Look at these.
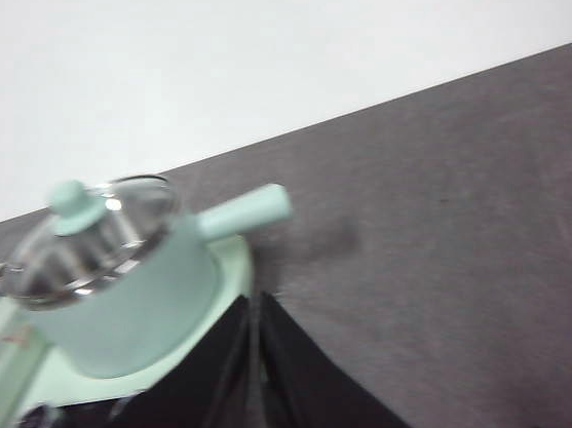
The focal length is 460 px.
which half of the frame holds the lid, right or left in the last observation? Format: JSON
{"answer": "left"}
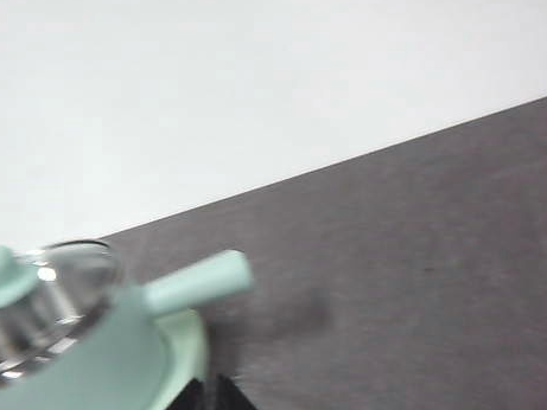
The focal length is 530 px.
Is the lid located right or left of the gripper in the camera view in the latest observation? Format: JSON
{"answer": "left"}
